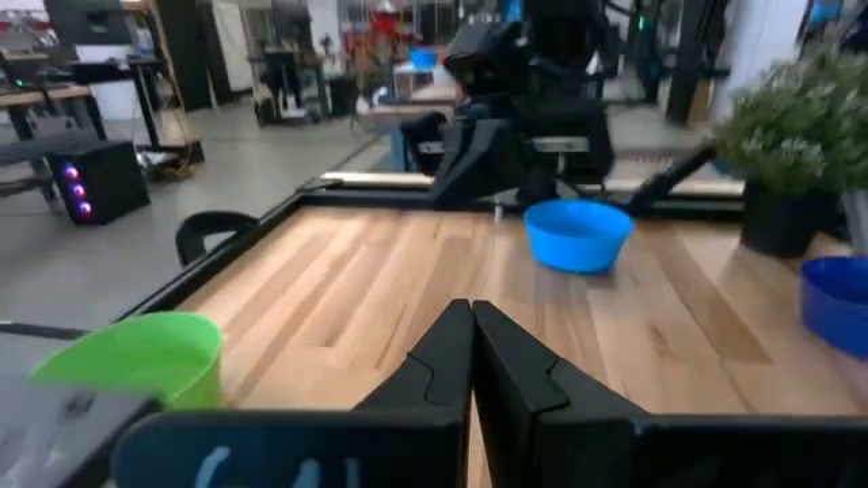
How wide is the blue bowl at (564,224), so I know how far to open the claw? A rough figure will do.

104 mm

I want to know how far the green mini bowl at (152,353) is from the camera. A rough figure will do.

357 mm

